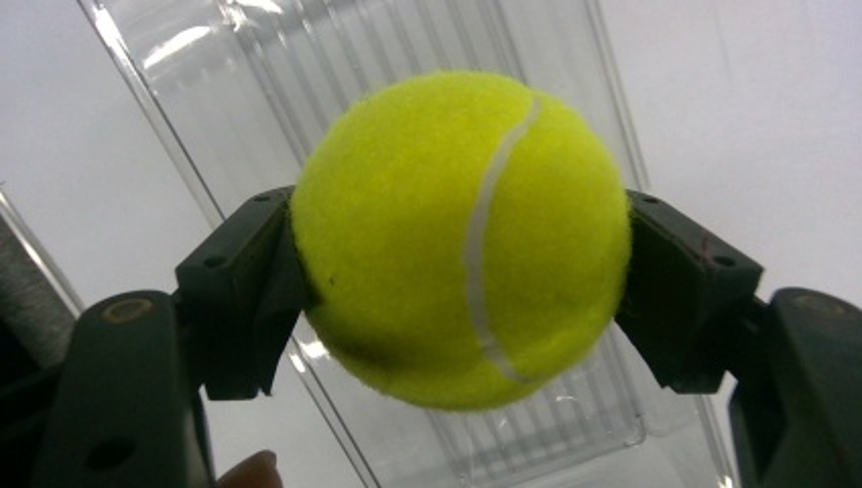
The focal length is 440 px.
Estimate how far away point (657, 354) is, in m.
0.089
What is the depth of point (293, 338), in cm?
19.4
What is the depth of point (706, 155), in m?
0.172
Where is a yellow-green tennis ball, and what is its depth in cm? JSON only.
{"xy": [458, 204], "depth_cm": 7.6}
